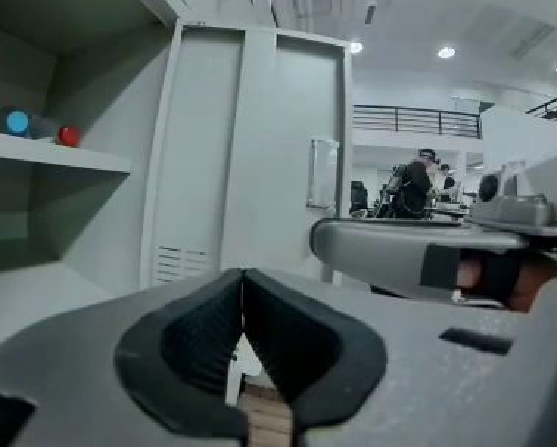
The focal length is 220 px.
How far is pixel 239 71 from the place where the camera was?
24.1 cm

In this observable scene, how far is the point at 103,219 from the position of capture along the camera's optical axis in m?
0.284

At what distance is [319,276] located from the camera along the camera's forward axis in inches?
12.45

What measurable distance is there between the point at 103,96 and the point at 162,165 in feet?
0.638

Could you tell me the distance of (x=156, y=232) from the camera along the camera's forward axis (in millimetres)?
269

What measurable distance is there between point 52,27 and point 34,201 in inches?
14.83

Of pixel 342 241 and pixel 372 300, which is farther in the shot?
pixel 342 241

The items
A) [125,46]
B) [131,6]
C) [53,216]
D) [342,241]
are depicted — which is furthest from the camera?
[53,216]

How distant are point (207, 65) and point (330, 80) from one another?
0.580 feet

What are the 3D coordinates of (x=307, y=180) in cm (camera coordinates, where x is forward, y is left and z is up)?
(29.2, -3.9, 5.5)

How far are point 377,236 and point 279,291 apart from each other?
0.163 feet

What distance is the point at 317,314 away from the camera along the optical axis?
0.077 m

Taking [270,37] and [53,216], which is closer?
[270,37]

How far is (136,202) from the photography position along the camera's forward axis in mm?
270

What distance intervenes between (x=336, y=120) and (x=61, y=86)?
56.7 centimetres

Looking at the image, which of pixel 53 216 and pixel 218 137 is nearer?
pixel 218 137

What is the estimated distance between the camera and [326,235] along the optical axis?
0.385 feet

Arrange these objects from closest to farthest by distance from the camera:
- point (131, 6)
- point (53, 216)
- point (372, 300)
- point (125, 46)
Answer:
point (372, 300), point (131, 6), point (125, 46), point (53, 216)

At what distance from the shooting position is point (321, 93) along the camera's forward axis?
0.897 feet

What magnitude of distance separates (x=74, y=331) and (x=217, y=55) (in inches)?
12.51

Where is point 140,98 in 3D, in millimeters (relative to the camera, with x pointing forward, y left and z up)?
(249, 200, 176)

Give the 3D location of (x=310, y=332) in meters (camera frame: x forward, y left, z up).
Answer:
(0.078, -0.011, -0.038)

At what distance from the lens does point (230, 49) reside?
233 millimetres
